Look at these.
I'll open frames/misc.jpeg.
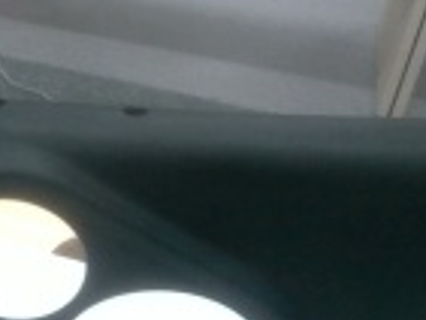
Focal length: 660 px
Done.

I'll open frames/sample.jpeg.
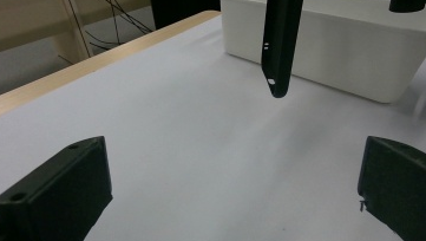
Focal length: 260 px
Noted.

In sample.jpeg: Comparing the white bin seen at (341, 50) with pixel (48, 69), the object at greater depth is pixel (48, 69).
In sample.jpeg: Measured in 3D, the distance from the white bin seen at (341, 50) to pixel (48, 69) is 200cm.
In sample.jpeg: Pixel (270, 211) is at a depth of 21cm.
